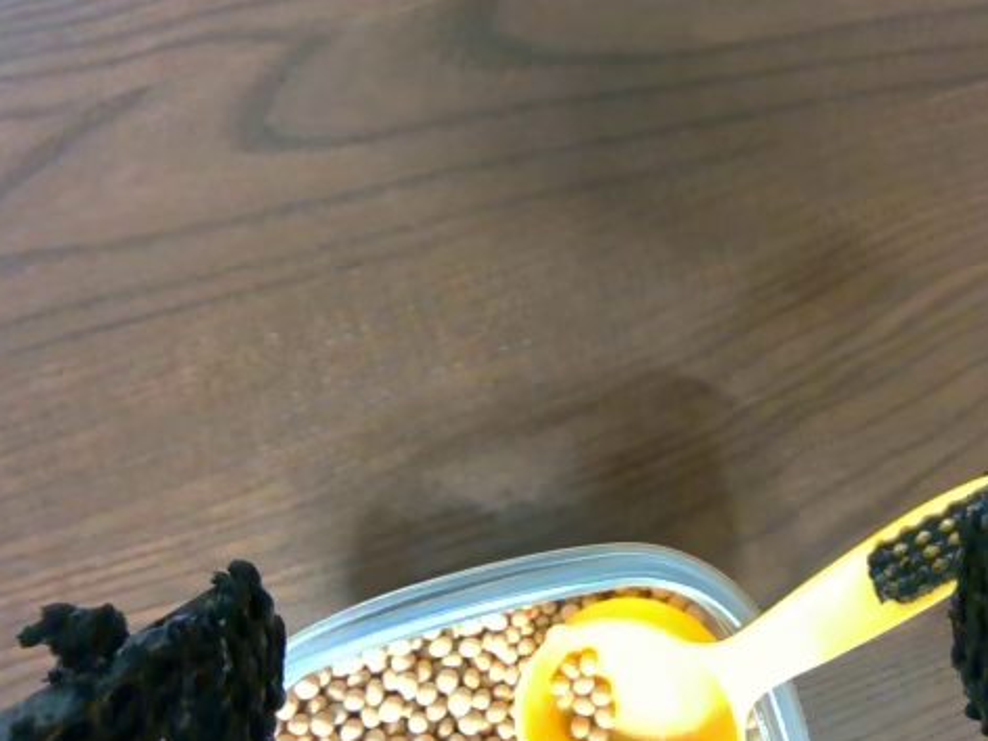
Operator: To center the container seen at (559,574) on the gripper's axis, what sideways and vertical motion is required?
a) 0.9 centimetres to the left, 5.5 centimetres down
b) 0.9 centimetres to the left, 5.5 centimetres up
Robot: a
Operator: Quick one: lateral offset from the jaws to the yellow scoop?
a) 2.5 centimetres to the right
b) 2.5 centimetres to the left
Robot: a
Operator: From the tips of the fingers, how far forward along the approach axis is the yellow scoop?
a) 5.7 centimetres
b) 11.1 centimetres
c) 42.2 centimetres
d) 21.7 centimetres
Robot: a
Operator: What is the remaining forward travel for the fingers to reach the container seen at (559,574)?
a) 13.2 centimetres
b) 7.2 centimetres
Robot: b
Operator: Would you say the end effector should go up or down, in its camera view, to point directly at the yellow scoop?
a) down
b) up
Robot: a
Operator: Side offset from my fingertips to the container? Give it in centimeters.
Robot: 0.9 centimetres to the left
